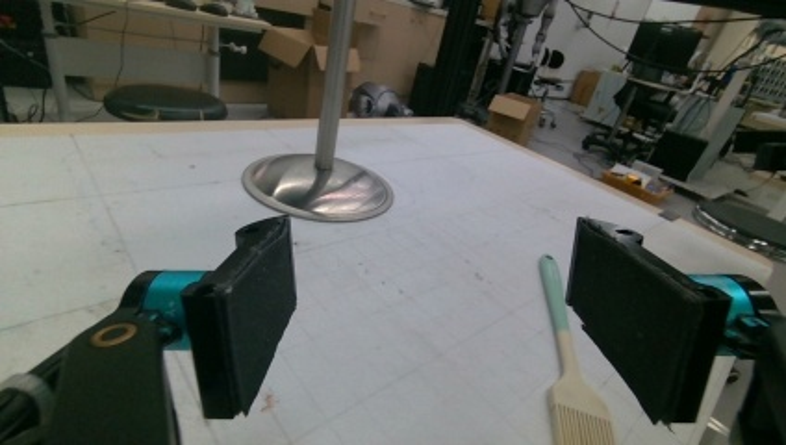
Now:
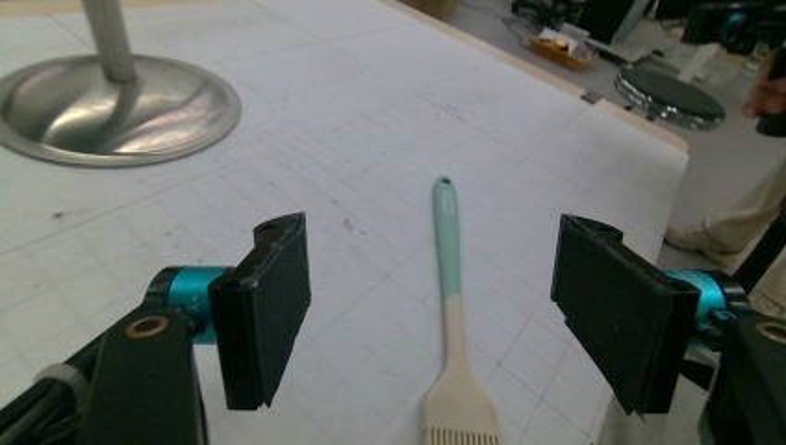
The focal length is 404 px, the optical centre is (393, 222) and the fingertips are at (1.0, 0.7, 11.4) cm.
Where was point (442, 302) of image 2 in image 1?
[555, 334]
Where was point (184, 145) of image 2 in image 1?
[360, 213]
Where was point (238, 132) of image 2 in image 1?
[393, 209]
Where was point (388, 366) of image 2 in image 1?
[519, 366]
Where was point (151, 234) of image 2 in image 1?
[350, 262]
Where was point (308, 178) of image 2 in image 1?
[446, 244]
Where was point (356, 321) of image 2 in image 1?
[493, 336]
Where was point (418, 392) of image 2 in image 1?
[544, 386]
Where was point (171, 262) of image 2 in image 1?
[365, 280]
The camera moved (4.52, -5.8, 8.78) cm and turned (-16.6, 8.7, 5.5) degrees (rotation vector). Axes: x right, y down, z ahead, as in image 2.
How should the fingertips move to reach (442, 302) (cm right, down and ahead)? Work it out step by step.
Match in image 1: (555, 334)
Lens distortion: small
With the camera's turn undone = (555, 334) rotated by (16.6, -8.7, -5.5) degrees = (487, 200)
Disparity in y = 200 − 302 = -102 px
Pixels from centre = 200 − 222 = -22 px
Depth = (focal length × move down − pixels from centre × move ahead) / disparity = (404 × (-5.8) − (-22) × 8.78) / (-102) = (-2343.2 − (-193.16)) / (-102) = -2150.04 / (-102) = 21.1 cm
Right of the camera = (x − centre x) × depth / focal length = (442 − 393) × 21.1 / 404 = 2.6 cm
Down from the camera = (y − centre y) × depth / focal length = (302 − 222) × 21.1 / 404 = 4.2 cm
Offset = (right, down, depth) − fingertips = (2.6, 4.2, 21.1) − (1.0, 0.7, 11.4) = (1.6, 3.5, 9.7) cm
Would the fingertips close on that exact spot? no
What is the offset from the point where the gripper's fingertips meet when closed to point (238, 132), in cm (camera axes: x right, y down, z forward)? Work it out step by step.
Match in image 1: (393, 209)
Lens distortion: small
With the camera's turn undone = (393, 209) rotated by (16.6, -8.7, -5.5) degrees = (322, 89)
Disparity in x = 322 − 238 = 84 px
Pixels from centre = 322 − 393 = -71 px
Depth = (focal length × move right − pixels from centre × move ahead) / disparity = (404 × 4.52 − (-71) × 8.78) / 84 = (1826.08 − (-623.38)) / 84 = 2449.46 / 84 = 29.2 cm
Right of the camera = (x − centre x) × depth / focal length = (238 − 393) × 29.2 / 404 = -11.2 cm
Down from the camera = (y − centre y) × depth / focal length = (132 − 222) × 29.2 / 404 = -6.5 cm
Offset = (right, down, depth) − fingertips = (-11.2, -6.5, 29.2) − (1.0, 0.7, 11.4) = (-12.2, -7.2, 17.8) cm
Would the fingertips close on that exact spot? no
